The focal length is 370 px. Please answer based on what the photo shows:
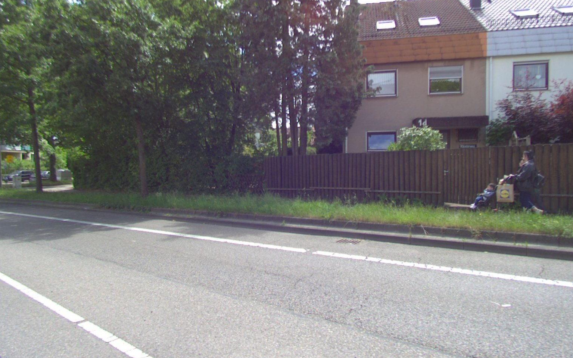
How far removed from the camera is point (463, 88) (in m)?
16.1

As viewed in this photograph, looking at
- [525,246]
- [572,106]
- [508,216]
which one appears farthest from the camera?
[572,106]

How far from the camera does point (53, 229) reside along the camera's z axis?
36.0 feet

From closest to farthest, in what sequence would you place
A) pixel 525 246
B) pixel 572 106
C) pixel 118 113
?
1. pixel 525 246
2. pixel 572 106
3. pixel 118 113

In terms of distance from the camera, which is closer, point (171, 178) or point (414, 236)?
point (414, 236)

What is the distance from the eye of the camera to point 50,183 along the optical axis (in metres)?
46.0

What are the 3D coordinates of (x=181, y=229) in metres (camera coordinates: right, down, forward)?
(-2.91, 1.37, 10.37)

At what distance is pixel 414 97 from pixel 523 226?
10.5m

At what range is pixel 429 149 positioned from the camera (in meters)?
11.5

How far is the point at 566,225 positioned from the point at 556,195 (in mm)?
3323

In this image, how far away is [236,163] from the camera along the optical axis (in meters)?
16.4

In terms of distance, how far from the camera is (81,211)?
15.6m

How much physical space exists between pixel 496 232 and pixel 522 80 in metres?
12.0

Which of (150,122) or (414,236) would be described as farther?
(150,122)

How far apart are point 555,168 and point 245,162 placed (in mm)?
10924

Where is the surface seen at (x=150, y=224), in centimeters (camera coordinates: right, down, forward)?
(-424, 136, 1159)

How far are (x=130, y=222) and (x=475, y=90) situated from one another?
14.7 meters

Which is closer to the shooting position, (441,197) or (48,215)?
(441,197)

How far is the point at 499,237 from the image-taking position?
278 inches

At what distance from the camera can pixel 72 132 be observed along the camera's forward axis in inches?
956

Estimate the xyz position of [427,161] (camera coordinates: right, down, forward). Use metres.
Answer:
(4.28, -0.53, 11.30)

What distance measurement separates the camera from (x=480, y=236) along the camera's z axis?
7192 millimetres

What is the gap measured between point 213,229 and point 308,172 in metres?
5.14
